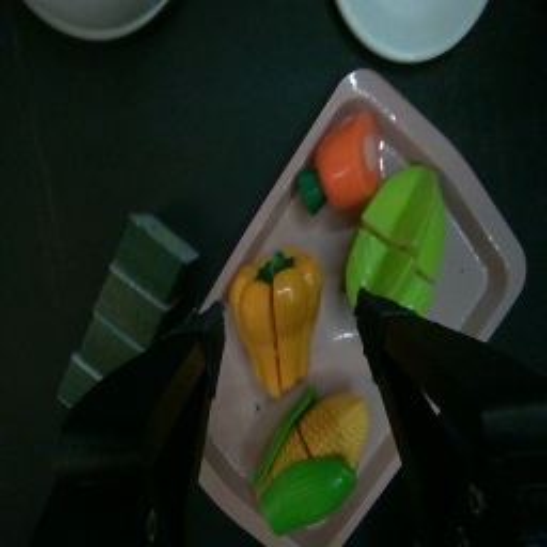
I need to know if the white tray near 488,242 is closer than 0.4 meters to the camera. Yes
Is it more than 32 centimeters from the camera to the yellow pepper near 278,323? No
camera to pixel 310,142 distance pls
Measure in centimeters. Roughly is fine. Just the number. 20
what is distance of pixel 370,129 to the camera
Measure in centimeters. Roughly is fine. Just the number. 19
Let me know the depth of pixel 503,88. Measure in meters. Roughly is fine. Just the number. 0.21
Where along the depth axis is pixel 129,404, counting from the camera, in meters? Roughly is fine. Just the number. 0.08
